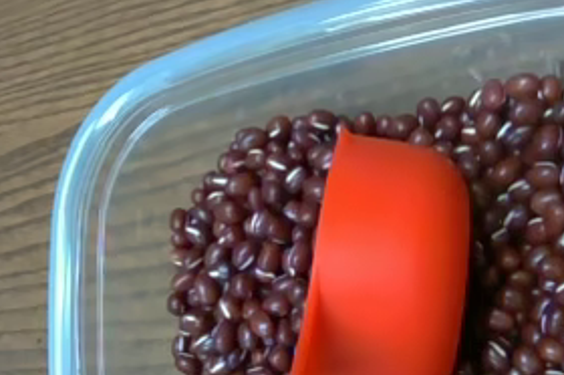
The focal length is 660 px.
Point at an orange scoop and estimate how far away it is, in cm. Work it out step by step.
Pixel: (389, 259)
Edges: (308, 288), (460, 317)
Size in pixels = √((460 − 308)² + (317 − 288)²) = 155 px
Physical size ≈ 3.0 cm
Depth = focal length × physical size / size in pixels = 660 × 3.0 / 155 = 12.8 cm
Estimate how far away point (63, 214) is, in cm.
16.4
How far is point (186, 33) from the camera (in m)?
0.249
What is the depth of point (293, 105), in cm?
16.1
